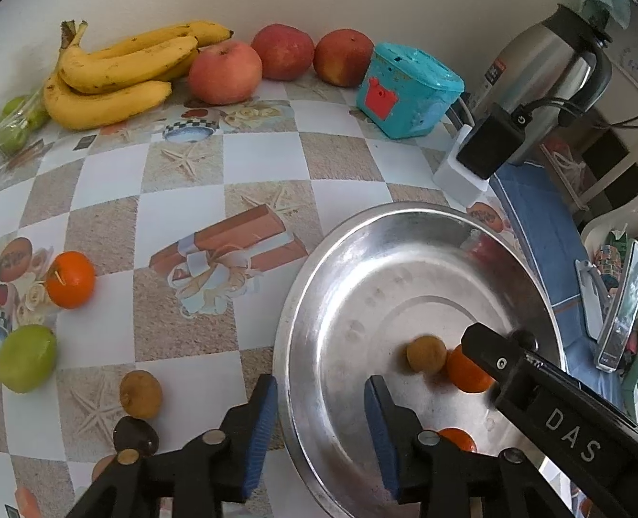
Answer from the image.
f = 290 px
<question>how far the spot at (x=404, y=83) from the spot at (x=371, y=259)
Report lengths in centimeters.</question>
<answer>17.2 cm</answer>
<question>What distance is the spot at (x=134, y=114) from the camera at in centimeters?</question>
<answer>22.5 cm</answer>
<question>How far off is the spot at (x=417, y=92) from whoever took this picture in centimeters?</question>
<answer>22.9 cm</answer>
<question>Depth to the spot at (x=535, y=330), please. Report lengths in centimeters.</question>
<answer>19.8 cm</answer>
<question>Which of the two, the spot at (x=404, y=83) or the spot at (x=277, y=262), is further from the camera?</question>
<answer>the spot at (x=404, y=83)</answer>
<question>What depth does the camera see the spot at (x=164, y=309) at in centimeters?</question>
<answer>16.2 cm</answer>
